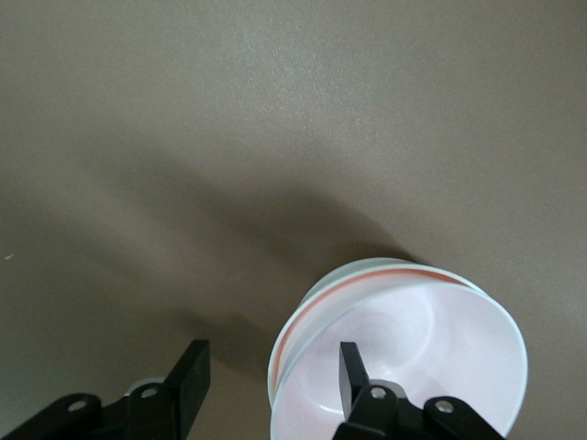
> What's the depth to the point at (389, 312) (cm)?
20 centimeters.
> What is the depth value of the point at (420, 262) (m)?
0.20 meters.
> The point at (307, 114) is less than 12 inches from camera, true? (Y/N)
Y.
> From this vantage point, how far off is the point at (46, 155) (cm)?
19 centimeters.
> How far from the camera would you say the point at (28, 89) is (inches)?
7 inches.
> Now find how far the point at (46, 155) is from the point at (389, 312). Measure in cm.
21 centimeters.
